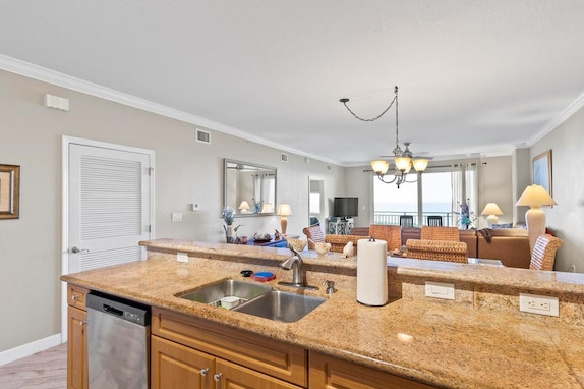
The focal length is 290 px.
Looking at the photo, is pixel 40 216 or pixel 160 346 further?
pixel 40 216

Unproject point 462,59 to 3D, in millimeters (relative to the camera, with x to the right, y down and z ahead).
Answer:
(1509, -1192, 2668)

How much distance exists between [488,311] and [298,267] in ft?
3.16

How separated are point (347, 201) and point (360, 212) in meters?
0.85

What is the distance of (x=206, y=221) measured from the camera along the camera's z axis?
180 inches

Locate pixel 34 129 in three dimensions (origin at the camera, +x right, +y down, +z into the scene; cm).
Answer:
(-244, -61, 276)

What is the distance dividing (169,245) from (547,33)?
11.1 ft

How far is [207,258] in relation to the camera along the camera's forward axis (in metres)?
2.26

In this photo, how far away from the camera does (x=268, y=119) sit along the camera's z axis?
4.58 meters

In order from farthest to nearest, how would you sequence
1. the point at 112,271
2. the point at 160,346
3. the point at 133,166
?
the point at 133,166, the point at 112,271, the point at 160,346

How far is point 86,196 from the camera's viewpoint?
3117 mm

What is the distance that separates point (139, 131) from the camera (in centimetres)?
369

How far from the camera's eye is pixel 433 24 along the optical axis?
7.04ft

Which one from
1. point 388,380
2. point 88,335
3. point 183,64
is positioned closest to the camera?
point 388,380

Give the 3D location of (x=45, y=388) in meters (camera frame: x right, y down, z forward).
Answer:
(-1.93, 1.51, 2.22)

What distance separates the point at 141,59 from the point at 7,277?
2278 mm

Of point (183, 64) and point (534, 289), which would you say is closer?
point (534, 289)

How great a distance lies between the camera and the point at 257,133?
5.47 metres

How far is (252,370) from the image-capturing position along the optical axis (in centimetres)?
124

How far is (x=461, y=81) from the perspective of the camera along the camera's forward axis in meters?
3.17

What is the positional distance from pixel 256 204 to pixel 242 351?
14.6 ft

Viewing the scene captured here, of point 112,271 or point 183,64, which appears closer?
point 112,271

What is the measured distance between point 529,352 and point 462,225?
23.7 feet
